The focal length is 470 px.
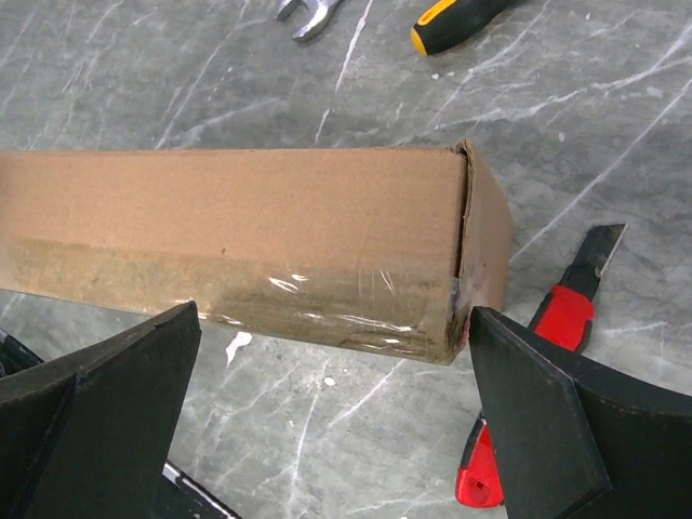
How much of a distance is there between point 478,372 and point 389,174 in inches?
2.51

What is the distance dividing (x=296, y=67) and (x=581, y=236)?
239 mm

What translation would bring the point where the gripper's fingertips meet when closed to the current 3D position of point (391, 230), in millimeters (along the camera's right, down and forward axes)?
(17, -26, -13)

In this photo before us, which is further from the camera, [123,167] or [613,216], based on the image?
[613,216]

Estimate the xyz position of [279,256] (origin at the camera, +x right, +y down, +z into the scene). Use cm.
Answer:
(-2.1, -0.1, 15.0)

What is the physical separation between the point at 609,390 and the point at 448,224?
0.06 metres

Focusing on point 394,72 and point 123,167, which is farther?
point 394,72

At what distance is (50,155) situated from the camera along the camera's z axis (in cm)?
19.6

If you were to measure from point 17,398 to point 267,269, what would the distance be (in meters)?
0.08

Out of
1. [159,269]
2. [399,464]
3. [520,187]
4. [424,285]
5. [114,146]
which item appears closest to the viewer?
[424,285]

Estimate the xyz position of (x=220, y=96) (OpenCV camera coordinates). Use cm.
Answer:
(-10.5, -13.5, 38.9)

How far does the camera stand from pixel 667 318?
26.2cm

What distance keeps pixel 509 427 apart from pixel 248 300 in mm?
86

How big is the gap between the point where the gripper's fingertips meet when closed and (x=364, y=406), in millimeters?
201

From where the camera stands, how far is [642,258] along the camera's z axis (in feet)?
0.88

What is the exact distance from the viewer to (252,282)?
0.15m

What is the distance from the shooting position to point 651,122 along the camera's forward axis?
0.27 metres

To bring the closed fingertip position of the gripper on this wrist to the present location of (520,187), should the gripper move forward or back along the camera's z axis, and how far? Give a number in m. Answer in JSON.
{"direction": "forward", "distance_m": 0.146}

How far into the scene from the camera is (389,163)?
0.14m

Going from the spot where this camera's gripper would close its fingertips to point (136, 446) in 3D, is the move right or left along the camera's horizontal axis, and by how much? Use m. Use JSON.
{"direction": "left", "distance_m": 0.045}

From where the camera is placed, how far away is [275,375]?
35.9 cm

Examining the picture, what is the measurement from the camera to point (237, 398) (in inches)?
14.65

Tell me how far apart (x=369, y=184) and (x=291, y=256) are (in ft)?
0.11

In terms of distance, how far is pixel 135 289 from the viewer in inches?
6.75

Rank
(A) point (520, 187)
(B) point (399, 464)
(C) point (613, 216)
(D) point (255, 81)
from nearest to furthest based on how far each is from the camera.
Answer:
(C) point (613, 216)
(A) point (520, 187)
(B) point (399, 464)
(D) point (255, 81)

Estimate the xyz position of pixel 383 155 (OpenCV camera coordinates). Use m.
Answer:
(0.011, -0.031, 0.140)

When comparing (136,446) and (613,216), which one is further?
(613,216)
